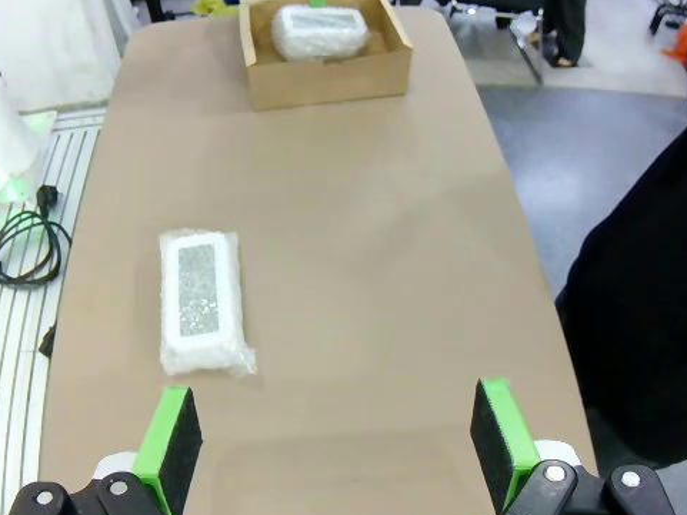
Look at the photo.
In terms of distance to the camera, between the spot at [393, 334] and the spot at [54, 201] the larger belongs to the spot at [54, 201].
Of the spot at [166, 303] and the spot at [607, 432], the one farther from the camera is the spot at [607, 432].
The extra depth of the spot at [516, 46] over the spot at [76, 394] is 74.2 in.
